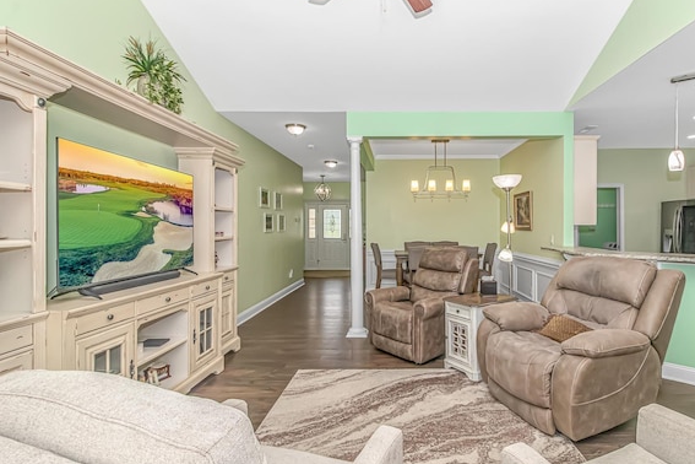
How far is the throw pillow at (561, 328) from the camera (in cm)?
266.2
